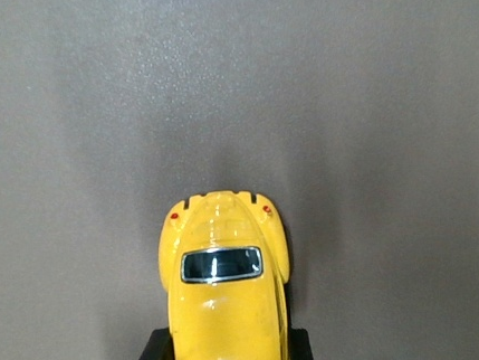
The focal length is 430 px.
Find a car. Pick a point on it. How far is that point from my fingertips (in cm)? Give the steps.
Where the fingertips would meet: pixel (230, 349), depth: about 16.4 cm
Car: pixel (223, 254), depth: about 14.1 cm
Forward = object depth - fingertip depth = 14.1 - 16.4 = -2.3 cm
Right of the fingertips: about -0.1 cm
Down from the fingertips: about -3.9 cm
Straight-line distance = sqrt(forward^2 + right^2 + down^2) = sqrt((-2.3)^2 + (-0.1)^2 + (-3.9)^2) = 4.5 cm
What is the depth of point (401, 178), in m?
0.168
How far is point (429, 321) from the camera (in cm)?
17.5
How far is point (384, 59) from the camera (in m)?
0.163
